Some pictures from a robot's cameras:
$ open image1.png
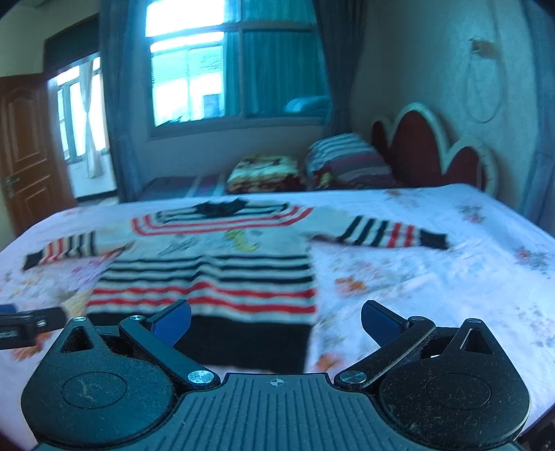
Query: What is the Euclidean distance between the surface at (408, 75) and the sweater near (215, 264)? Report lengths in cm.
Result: about 188.3cm
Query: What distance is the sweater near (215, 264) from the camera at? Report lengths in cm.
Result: about 49.1cm
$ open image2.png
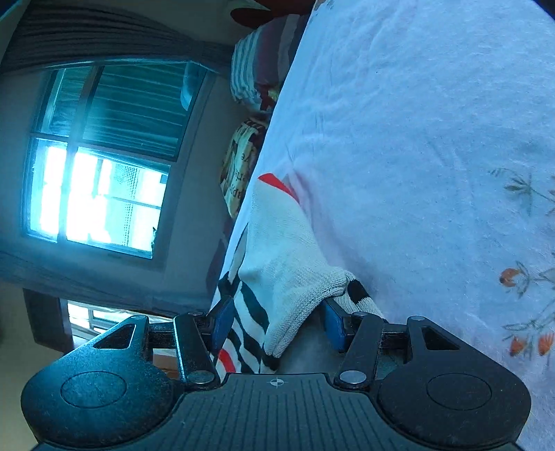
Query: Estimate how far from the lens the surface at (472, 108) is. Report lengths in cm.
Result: about 8.9cm
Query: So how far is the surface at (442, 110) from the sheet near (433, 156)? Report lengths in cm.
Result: about 2.9cm
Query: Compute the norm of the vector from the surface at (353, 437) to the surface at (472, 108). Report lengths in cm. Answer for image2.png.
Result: about 14.3cm
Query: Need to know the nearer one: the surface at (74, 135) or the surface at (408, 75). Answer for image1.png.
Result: the surface at (408, 75)
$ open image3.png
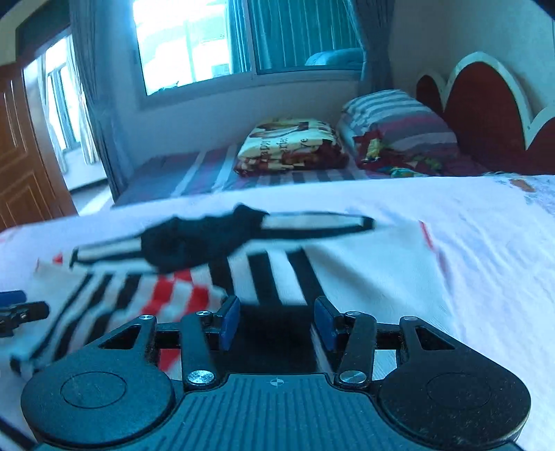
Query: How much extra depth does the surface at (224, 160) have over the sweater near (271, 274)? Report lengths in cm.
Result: about 114.3cm
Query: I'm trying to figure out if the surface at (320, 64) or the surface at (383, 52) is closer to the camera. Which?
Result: the surface at (383, 52)
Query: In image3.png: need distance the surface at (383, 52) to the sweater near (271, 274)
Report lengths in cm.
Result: about 178.8cm
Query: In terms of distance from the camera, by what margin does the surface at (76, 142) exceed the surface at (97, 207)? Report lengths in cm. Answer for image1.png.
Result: about 207.8cm
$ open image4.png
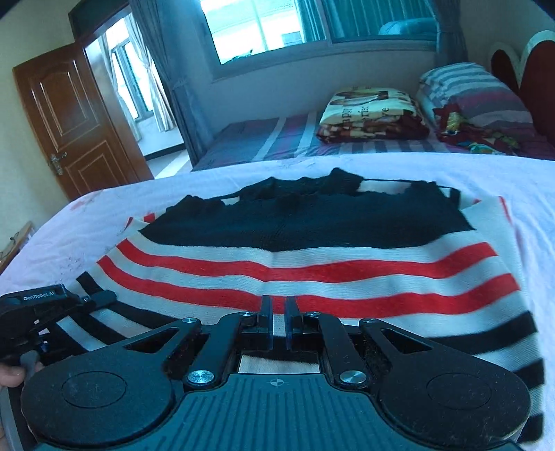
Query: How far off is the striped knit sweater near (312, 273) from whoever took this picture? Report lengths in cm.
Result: about 21.5cm
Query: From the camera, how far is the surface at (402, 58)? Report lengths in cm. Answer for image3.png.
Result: about 128.3cm
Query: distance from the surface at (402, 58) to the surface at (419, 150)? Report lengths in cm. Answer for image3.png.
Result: about 87.7cm
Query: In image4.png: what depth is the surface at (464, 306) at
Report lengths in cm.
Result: about 15.4cm
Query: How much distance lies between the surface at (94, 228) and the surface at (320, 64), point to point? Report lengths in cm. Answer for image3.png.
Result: about 192.4cm
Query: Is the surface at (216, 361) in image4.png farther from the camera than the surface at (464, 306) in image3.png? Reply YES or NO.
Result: NO
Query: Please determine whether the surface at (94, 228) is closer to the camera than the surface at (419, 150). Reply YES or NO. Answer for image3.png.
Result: YES
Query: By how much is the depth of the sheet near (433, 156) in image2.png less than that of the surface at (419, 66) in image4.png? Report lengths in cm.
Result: 108.1cm
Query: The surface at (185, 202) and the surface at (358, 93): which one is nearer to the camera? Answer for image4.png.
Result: the surface at (185, 202)
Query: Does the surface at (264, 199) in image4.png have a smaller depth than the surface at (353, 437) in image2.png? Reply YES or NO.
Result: NO
